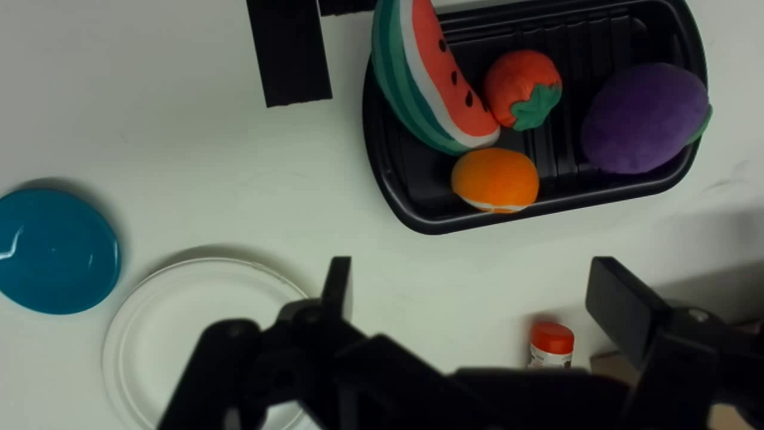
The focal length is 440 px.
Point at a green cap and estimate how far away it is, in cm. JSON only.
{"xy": [536, 107], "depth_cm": 30.0}
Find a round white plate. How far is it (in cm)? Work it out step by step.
Position in the image: (191, 304)
Edges: (107, 391), (254, 263)
Size in the image = sqrt((254 - 107)^2 + (391 - 263)^2) = 195 px
True size ≈ 15.3 cm
Depth = focal length * true size / size in the image = 440 * 15.3 / 195 = 34.5 cm
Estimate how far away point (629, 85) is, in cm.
29.8
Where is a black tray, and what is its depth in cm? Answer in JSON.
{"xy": [572, 202], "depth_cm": 33.5}
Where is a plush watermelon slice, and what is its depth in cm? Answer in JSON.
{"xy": [423, 78], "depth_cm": 26.4}
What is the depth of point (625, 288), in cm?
13.4
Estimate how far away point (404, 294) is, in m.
0.368
